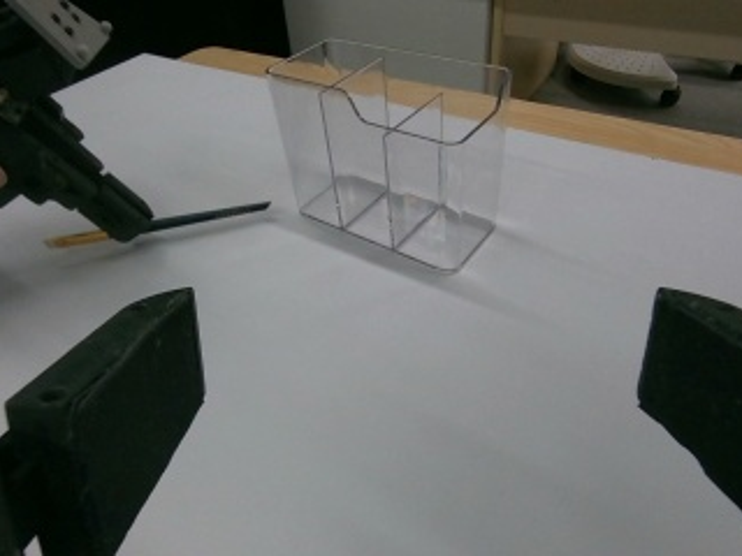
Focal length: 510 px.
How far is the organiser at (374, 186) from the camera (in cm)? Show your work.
Physical size ≈ 13.1 cm
Edge pixels: (284, 137), (499, 173)
Size in pixels = sqrt((499 - 284)^2 + (173 - 137)^2) = 218 px
Distance = focal length * physical size / size in pixels = 510 * 13.1 / 218 = 30.6 cm
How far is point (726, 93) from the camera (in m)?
1.687
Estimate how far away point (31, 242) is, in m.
0.358
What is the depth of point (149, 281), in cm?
31.5
